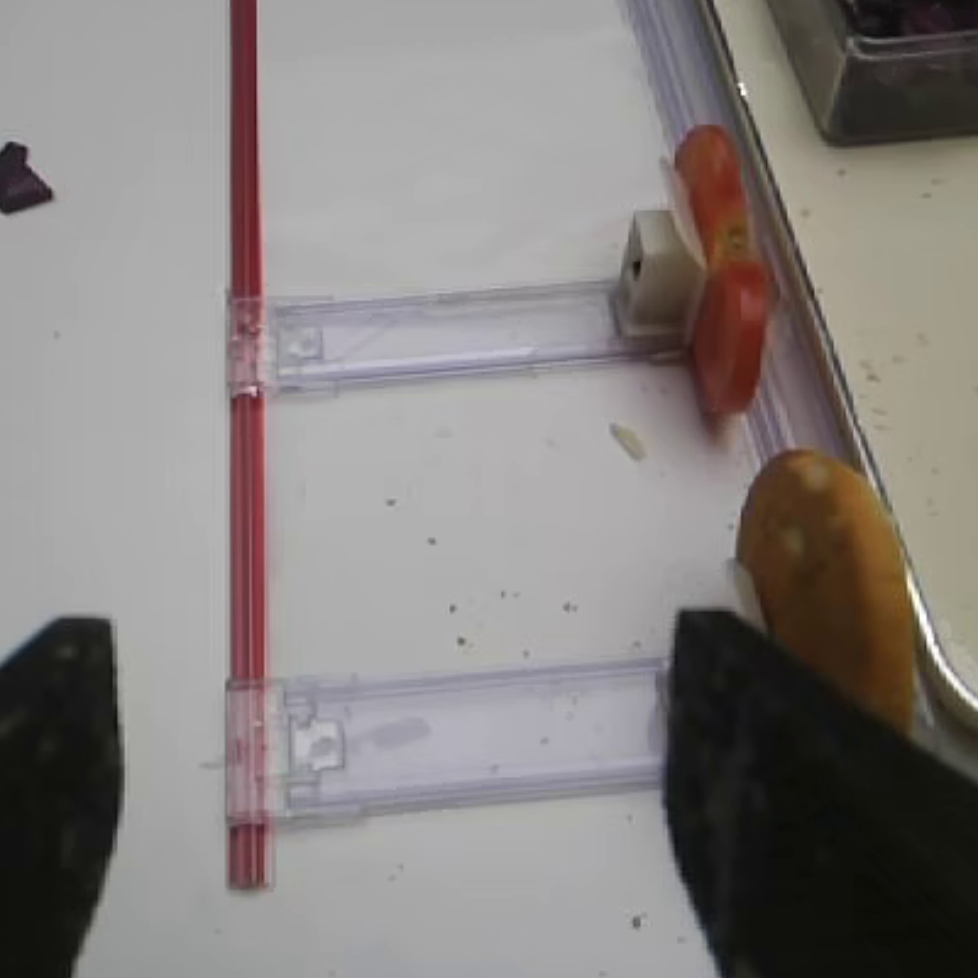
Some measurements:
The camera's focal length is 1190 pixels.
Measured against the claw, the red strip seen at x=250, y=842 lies left.
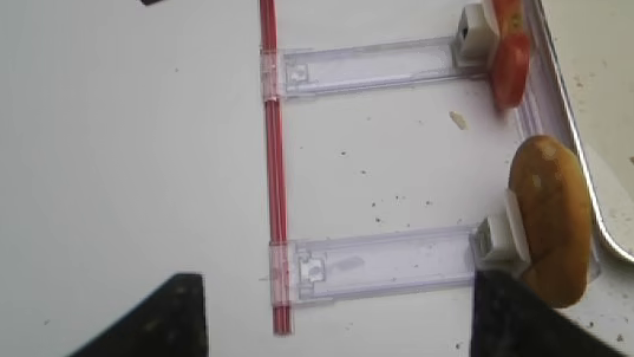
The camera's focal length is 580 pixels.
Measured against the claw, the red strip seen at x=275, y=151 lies left.
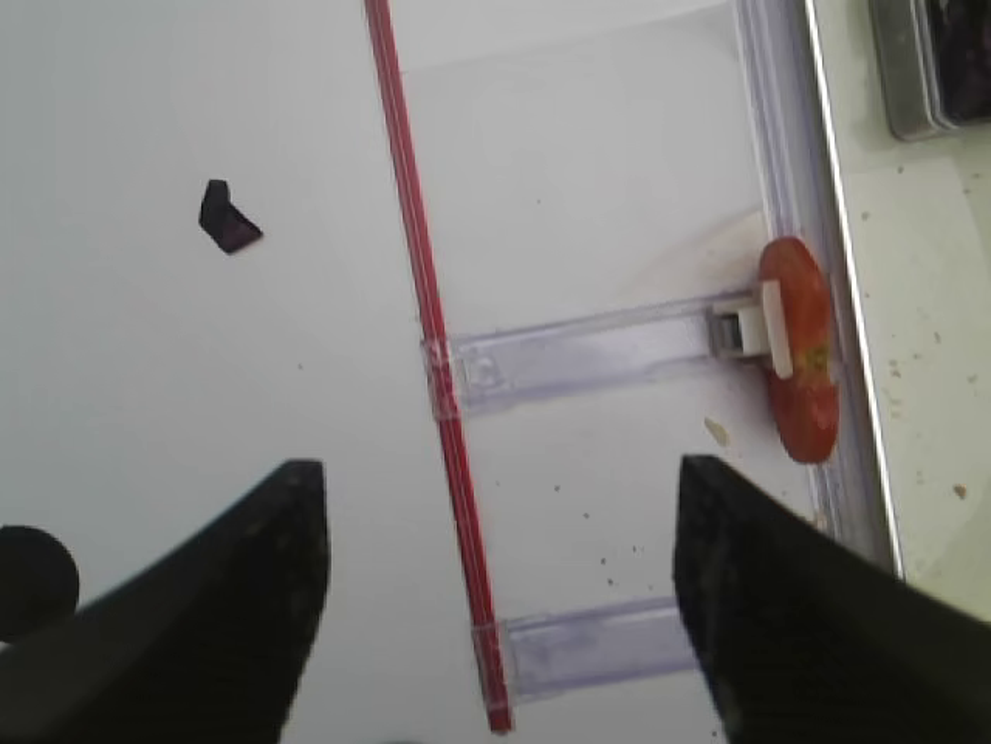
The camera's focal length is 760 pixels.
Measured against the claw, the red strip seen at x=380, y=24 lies left.
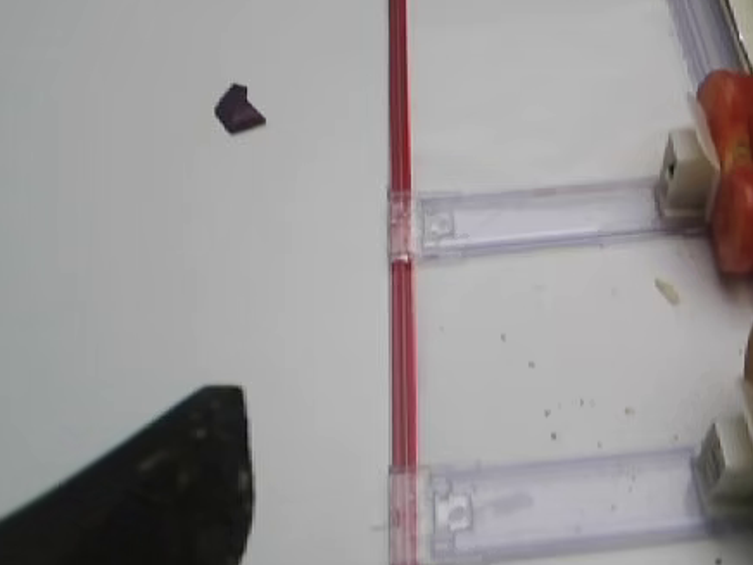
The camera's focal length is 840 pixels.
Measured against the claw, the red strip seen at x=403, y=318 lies left.
